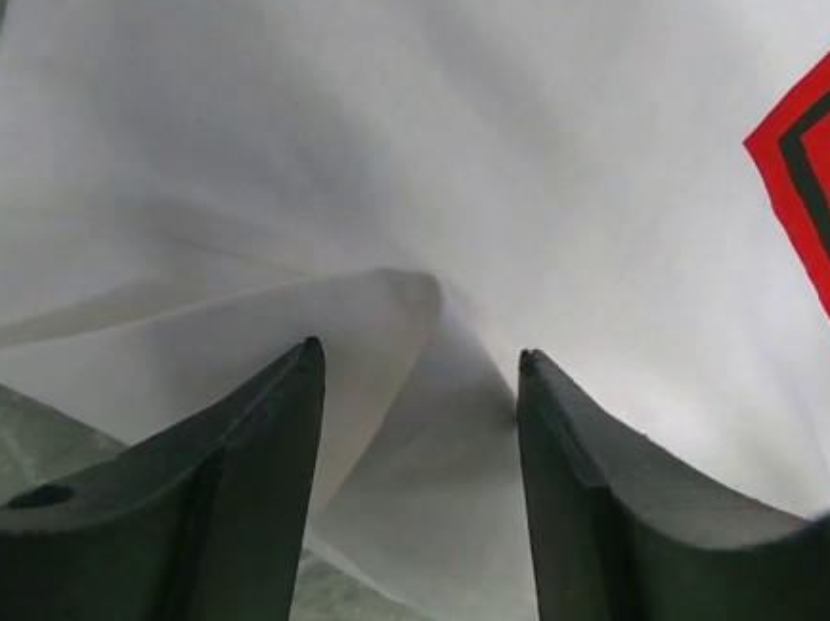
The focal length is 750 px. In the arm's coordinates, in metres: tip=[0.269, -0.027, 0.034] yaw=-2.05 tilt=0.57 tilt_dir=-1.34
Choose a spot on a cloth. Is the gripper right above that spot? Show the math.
Cloth: at (406, 88)
Going straight down, the gripper lands at: (379, 308)
Offset right in the image ≈ 0.008 m
Offset up in the image ≈ 0.048 m
Image right, in the arm's axes = (cos(yaw), sin(yaw)) = (cos(-2.05), sin(-2.05)) = (-0.461, -0.887)
Image up, in the arm's axes = (-sin(yaw), cos(yaw)) = (0.887, -0.461)
Move = offset right × image right + offset up × image up = 0.008 × (-0.461, -0.887) + 0.048 × (0.887, -0.461) = (0.039, -0.029) m
Target = tip + move = (0.269, -0.027) + (0.039, -0.029) = (0.308, -0.056) m
Length of the move = √(0.039² + (-0.029)²) = 0.049 m
Lined up (within 0.02 m)? 0.049 ≥ 0.02, so no
